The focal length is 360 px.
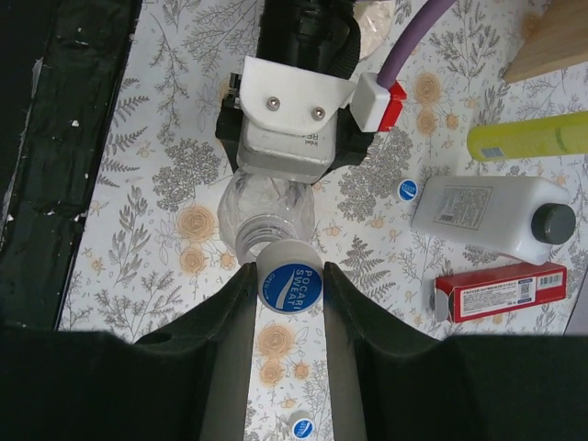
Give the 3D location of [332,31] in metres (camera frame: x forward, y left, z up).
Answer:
(0.211, -0.022, 0.113)

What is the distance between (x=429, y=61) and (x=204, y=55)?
274 mm

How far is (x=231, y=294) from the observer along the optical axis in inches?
4.19

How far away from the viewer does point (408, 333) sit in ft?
0.26

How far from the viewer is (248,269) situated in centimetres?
13.3

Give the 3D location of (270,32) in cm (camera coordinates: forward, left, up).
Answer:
(21.8, 1.4, 11.7)

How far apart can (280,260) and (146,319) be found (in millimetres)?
311

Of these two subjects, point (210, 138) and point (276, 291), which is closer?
point (276, 291)

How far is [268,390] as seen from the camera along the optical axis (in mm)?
447

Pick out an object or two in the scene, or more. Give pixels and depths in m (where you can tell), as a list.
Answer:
- white black-capped bottle (491, 216): 0.347 m
- slim yellow bottle (528, 138): 0.391 m
- blue-topped bottle cap (290, 287): 0.148 m
- clear bottle (266, 213)
- red box (501, 289): 0.474 m

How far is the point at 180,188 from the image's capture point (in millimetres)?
389

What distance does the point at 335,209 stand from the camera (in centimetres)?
43.9

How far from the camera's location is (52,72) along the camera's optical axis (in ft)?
1.13

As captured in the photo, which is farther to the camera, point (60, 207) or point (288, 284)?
point (60, 207)

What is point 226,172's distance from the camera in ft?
1.31

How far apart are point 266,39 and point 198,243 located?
243mm

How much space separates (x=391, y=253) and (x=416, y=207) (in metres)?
0.07

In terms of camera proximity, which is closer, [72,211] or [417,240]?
[72,211]
